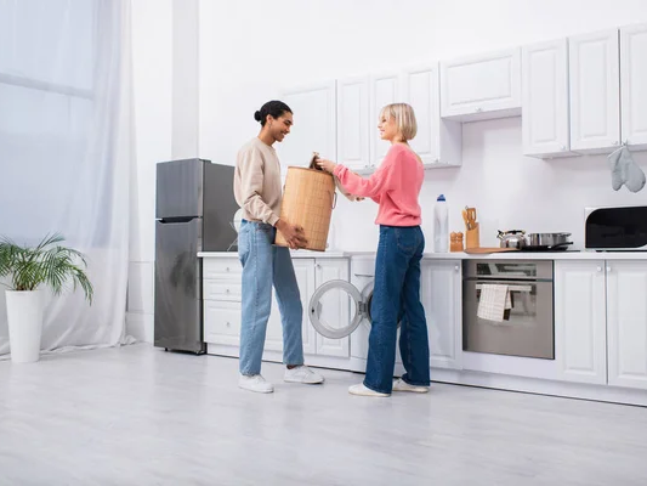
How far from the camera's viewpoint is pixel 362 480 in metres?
2.25

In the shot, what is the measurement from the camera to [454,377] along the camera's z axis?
13.0 feet

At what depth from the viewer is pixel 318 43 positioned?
17.4 ft

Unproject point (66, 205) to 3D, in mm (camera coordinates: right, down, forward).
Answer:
(-2075, -299, 5439)

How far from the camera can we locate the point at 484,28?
444 cm

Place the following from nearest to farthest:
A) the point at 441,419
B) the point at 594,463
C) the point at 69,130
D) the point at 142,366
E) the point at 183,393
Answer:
the point at 594,463 → the point at 441,419 → the point at 183,393 → the point at 142,366 → the point at 69,130

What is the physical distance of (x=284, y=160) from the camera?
16.8 ft

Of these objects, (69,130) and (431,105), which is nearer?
(431,105)

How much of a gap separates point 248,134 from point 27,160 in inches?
69.0

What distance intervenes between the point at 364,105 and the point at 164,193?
1806mm

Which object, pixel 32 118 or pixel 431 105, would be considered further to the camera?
pixel 32 118

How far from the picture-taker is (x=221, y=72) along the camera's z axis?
596 cm

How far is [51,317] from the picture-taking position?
5339 mm

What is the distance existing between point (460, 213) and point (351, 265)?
0.85 meters

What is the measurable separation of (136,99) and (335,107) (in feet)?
7.20

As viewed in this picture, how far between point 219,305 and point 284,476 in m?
2.88

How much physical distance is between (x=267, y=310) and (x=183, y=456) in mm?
1200

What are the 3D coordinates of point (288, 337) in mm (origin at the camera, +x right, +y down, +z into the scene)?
(-201, 539, 3841)

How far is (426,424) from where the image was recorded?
2976mm

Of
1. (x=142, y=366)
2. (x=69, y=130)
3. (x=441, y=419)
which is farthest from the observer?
(x=69, y=130)

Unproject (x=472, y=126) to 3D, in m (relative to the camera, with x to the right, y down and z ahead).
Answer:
(1.00, -0.77, 4.46)

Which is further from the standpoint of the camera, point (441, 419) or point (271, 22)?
point (271, 22)

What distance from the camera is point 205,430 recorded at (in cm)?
290
